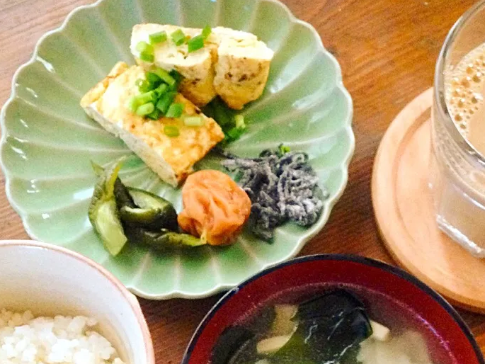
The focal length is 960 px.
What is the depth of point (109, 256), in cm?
39.9
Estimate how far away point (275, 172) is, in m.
0.408
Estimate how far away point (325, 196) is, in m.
0.393
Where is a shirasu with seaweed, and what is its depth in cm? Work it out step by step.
Pixel: (278, 189)
Edges: (224, 152), (316, 219)
Apparent size = √((316 - 224)² + (219 - 152)²) = 114 px
True size ≈ 4.8 cm
Depth = focal length × true size / apparent size = 960 × 4.8 / 114 = 40.4 cm
